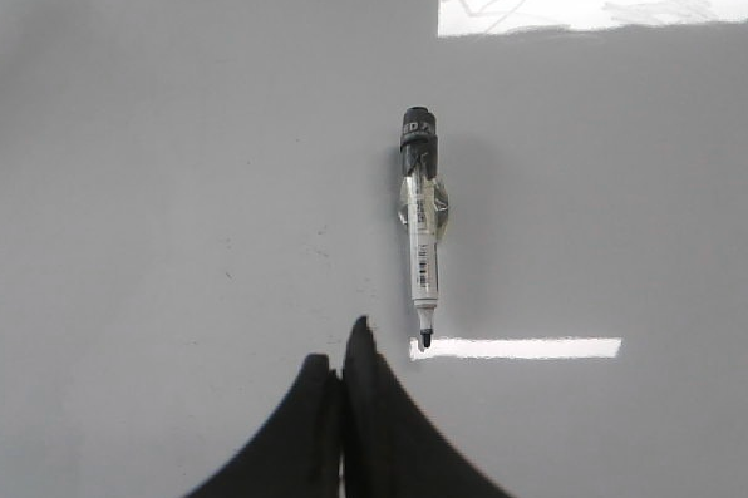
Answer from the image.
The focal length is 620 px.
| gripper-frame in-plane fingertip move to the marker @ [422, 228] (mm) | 45 to the right; 33 down |
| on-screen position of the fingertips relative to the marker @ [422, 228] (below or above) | below |
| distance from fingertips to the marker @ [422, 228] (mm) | 236 |
